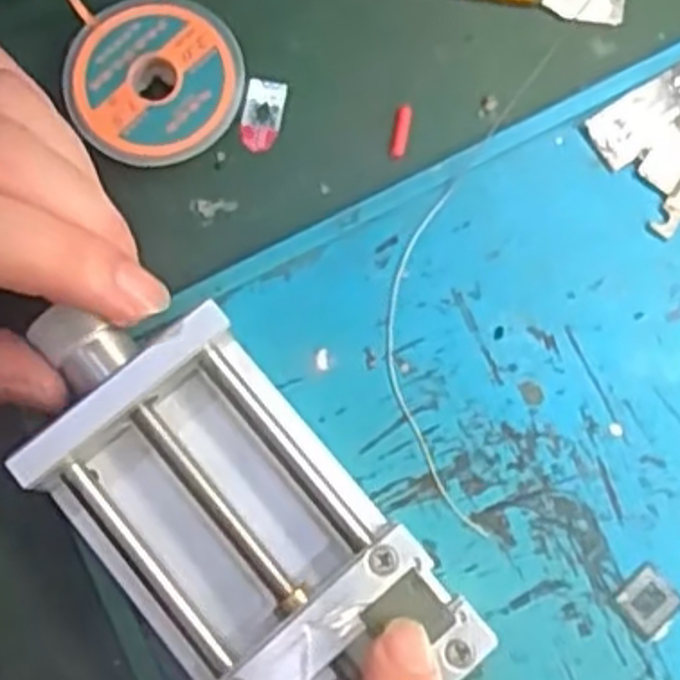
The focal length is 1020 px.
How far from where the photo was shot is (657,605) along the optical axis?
0.253 m

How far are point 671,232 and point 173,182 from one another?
0.131 m

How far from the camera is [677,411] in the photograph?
0.855ft

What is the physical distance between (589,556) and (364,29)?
0.489ft

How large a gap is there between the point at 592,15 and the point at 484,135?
49 millimetres

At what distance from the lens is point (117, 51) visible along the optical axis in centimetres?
26.1

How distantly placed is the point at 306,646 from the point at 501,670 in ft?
0.186

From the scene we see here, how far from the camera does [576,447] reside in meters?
0.259

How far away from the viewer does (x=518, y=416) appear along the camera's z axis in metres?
0.260

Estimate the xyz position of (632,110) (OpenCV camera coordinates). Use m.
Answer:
(0.078, -0.061, 0.271)

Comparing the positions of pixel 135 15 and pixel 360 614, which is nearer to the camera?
pixel 360 614

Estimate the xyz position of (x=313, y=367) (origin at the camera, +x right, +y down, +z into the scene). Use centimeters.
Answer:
(-0.7, 0.7, 25.9)

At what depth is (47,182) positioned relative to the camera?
0.213 meters

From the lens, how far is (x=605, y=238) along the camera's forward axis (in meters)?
0.268

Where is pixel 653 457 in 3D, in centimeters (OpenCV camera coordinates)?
(7.8, 2.9, 25.9)

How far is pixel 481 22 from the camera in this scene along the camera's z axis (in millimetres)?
278

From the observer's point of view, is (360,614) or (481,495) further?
(481,495)

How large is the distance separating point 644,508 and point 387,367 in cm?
7.1

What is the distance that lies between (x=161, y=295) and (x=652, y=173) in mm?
135

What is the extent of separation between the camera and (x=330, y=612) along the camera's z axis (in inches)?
8.67
